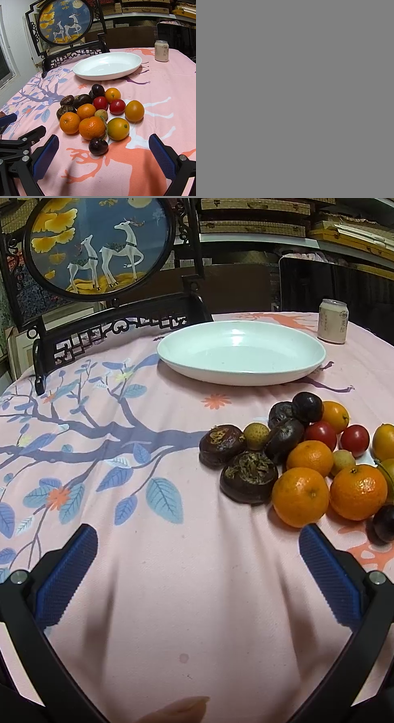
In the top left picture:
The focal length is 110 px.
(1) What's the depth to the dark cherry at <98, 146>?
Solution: Measured from the camera, the dark cherry at <98, 146> is 5.4 in away.
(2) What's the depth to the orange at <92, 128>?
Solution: Measured from the camera, the orange at <92, 128> is 6.2 in away.
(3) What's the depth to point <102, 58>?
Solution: Measured from the camera, point <102, 58> is 18.7 in away.
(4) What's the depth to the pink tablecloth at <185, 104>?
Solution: Measured from the camera, the pink tablecloth at <185, 104> is 7.0 in away.
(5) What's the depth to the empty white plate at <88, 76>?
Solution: Measured from the camera, the empty white plate at <88, 76> is 11.7 in away.
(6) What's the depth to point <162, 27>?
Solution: Measured from the camera, point <162, 27> is 29.8 in away.
